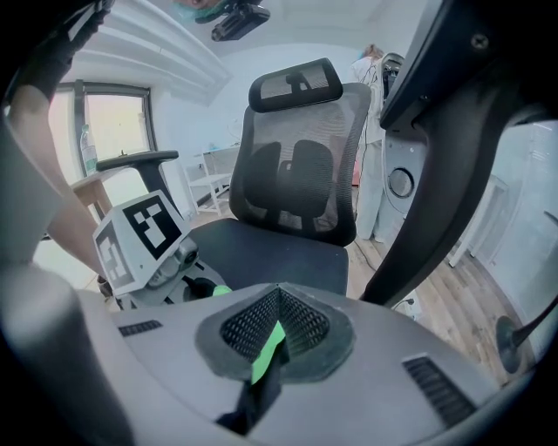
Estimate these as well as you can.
1. Find the distance between pixel [206, 127] and the camera. Answer in a sentence.
That's 75.1 inches.
2. Find the depth of the seat at [279, 253]. Tell me briefly.
Estimated at 13.2 inches.
3. camera to pixel [219, 157] distance pls
Answer in a sentence.
It's about 75.5 inches away.
